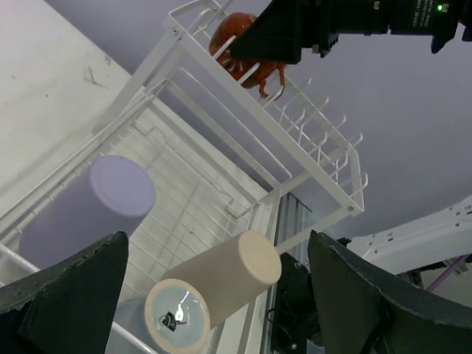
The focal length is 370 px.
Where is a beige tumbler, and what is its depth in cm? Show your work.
Position in the image: (238, 269)
Opposite edges: (209, 250), (248, 302)
Size in pixels = sqrt((248 - 209)^2 + (302 - 250)^2) = 65 px
Real size ≈ 6.8 cm
Depth = focal length * real size / size in pixels = 370 * 6.8 / 65 = 38.7 cm
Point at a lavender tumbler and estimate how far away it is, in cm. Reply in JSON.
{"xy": [109, 200], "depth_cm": 28.2}
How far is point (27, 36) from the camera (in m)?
0.566
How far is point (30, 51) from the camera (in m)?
0.553
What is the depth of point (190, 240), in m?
0.569
